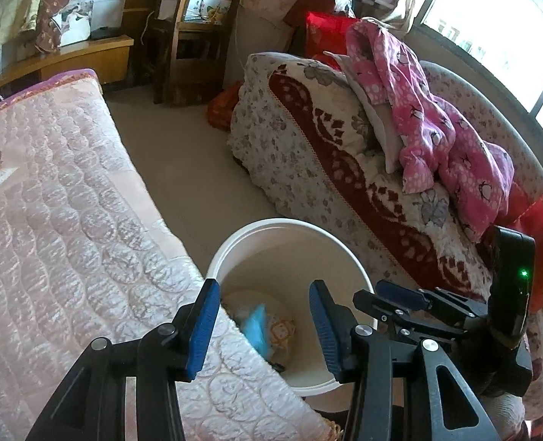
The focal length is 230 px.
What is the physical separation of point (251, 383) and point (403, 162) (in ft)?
1.855

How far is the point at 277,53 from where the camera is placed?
675mm

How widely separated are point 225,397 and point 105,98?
5.376 ft

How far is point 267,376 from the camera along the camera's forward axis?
0.153 meters

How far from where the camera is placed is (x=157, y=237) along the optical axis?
194 millimetres

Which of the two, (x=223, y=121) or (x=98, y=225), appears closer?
(x=98, y=225)

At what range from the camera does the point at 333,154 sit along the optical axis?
22.84 inches

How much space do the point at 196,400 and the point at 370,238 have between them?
55.9 centimetres

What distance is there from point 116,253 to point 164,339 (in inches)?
5.49

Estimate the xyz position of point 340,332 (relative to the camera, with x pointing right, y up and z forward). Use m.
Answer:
(0.026, -0.041, 0.077)

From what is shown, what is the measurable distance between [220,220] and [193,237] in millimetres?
120

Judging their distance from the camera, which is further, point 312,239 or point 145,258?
point 312,239

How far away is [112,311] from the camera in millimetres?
139

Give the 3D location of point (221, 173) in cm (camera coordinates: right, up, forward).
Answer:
(-20.5, 19.5, 94.6)

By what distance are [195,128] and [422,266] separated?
3.724ft

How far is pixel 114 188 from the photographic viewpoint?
20.7 centimetres

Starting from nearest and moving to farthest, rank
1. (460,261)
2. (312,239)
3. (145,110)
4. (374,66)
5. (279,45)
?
1. (312,239)
2. (460,261)
3. (374,66)
4. (145,110)
5. (279,45)

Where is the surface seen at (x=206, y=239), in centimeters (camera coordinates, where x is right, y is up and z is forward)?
(-21.1, -6.0, 74.3)

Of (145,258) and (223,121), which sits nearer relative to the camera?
(145,258)

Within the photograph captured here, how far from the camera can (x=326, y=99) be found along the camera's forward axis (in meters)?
0.568

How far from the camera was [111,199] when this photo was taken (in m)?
0.197

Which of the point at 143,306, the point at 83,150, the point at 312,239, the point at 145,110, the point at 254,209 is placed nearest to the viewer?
the point at 143,306

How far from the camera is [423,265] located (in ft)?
1.572
